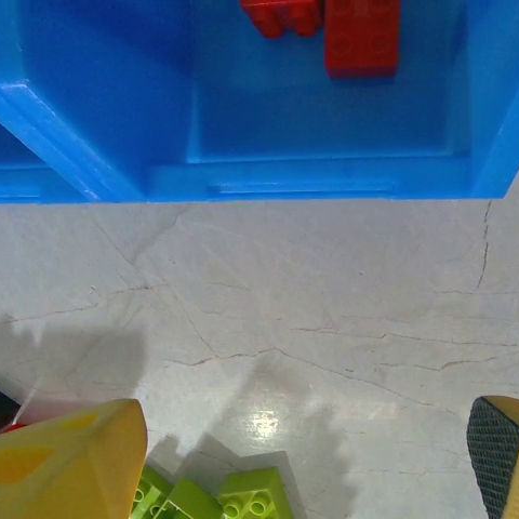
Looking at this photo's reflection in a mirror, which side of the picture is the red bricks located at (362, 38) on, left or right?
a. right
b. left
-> b
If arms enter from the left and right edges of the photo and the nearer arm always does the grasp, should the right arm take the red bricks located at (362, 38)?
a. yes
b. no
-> a
